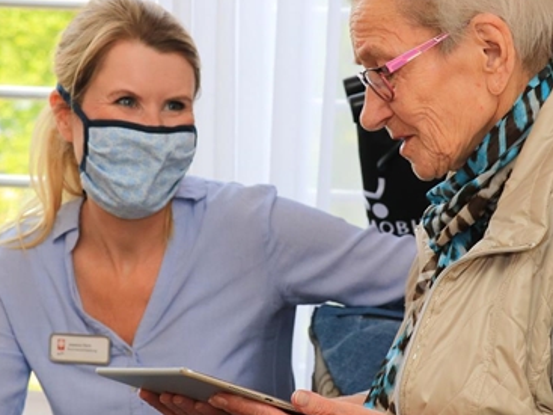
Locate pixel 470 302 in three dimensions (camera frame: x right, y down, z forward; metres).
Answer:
(0.23, 0.11, 1.35)

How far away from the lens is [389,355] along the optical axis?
1.55 metres

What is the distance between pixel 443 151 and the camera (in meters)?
1.43

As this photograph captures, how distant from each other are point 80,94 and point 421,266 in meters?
0.65

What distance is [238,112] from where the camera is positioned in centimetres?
241

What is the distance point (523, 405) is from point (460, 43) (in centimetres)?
44

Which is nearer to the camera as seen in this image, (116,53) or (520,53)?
(520,53)

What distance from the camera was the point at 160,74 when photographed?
1.84m

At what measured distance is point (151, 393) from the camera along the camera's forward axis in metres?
1.56

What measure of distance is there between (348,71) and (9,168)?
89cm

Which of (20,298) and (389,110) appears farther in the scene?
(20,298)

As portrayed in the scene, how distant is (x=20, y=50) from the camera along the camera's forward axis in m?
2.68

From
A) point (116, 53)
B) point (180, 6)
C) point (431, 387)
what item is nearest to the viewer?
point (431, 387)

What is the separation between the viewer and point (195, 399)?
1.49 meters

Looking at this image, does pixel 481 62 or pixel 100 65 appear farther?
pixel 100 65

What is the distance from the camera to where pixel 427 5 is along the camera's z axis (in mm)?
1383

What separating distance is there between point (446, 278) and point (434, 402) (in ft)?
0.49

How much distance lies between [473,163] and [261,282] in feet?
1.96

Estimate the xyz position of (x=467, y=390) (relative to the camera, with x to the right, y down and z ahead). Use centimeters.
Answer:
(22, 21, 133)

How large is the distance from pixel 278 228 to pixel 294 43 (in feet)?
1.93

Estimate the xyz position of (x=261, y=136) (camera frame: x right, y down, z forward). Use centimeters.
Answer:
(-3, -15, 244)

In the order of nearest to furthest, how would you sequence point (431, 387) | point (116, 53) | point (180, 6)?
point (431, 387) → point (116, 53) → point (180, 6)

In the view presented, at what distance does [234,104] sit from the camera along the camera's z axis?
7.84ft
